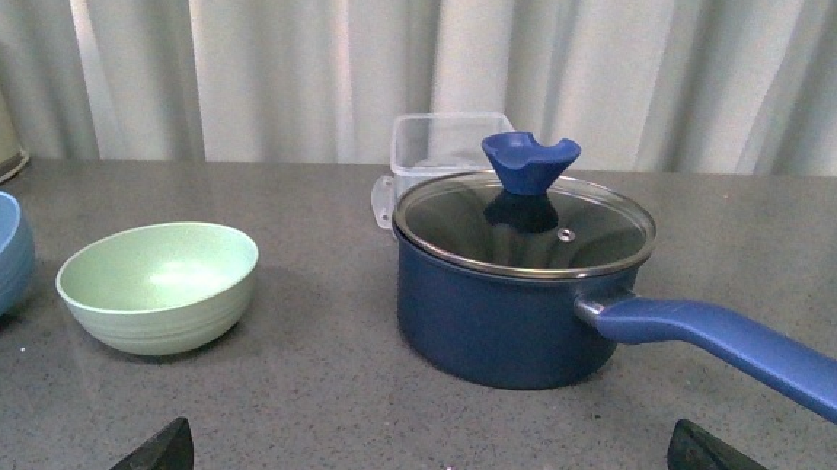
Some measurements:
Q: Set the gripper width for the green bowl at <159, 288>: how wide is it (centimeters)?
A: 12.6 cm
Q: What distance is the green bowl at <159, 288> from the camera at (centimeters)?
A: 45.5 cm
